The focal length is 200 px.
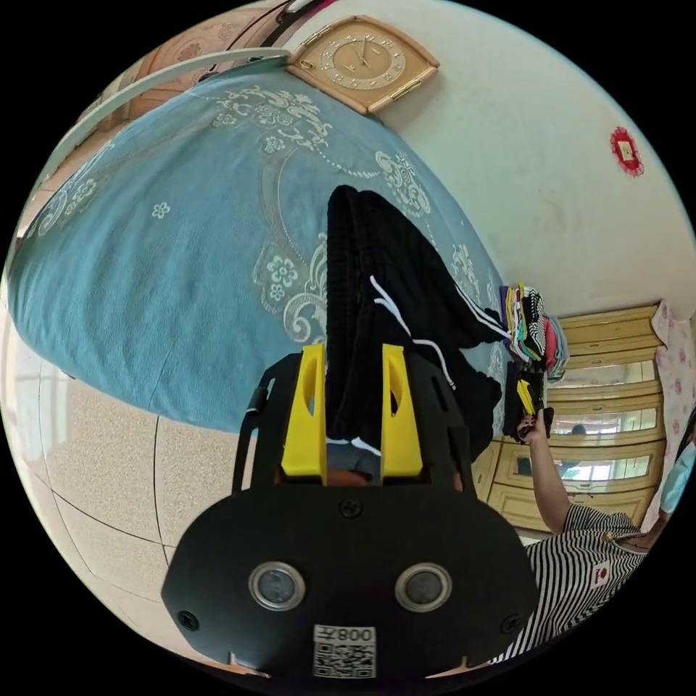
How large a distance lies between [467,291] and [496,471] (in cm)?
153.6

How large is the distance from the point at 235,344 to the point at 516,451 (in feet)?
6.038

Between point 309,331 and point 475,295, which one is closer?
point 309,331

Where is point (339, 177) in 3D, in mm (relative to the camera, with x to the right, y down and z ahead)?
(-19, -298, 266)

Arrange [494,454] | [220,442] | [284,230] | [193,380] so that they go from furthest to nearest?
1. [494,454]
2. [220,442]
3. [284,230]
4. [193,380]

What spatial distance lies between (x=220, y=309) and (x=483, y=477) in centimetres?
198.1

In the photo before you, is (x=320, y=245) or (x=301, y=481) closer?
(x=301, y=481)

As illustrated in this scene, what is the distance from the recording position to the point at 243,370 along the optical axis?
0.170 meters

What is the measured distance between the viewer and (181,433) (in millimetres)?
456

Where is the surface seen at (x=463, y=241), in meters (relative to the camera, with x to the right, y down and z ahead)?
(0.399, -0.399, 0.593)

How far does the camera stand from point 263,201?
0.187 metres

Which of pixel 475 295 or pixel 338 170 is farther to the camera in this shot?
pixel 475 295

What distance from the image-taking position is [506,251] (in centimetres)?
79.6

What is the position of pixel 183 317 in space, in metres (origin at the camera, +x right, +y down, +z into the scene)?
(-0.142, -0.031, 0.136)

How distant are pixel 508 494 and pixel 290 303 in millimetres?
1923

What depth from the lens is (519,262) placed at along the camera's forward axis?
2.717ft

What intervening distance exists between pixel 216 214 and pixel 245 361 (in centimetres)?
15.7

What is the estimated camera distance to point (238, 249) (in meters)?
0.170

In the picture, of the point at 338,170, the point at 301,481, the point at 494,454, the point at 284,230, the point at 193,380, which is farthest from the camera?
the point at 494,454

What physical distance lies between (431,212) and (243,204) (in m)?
0.501

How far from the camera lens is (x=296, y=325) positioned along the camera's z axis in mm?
208

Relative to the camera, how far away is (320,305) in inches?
8.99

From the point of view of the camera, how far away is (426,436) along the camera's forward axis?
71 mm
